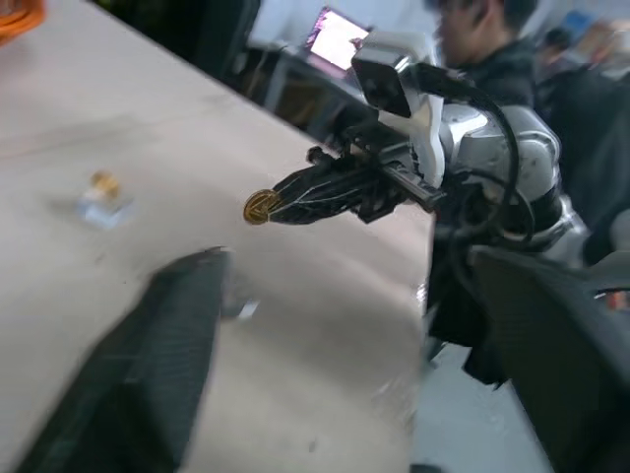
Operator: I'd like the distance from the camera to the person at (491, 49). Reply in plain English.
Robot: The person at (491, 49) appears at a camera distance of 92.4 cm.
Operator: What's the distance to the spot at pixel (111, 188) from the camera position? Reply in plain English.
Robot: The camera sees the spot at pixel (111, 188) at a depth of 30.7 cm.
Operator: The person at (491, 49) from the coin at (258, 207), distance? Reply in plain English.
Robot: Taking depth into account, the person at (491, 49) and the coin at (258, 207) are 91.1 cm apart.
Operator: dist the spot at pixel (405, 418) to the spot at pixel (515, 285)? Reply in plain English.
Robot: distance from the spot at pixel (405, 418) to the spot at pixel (515, 285) is roughly 24.0 cm
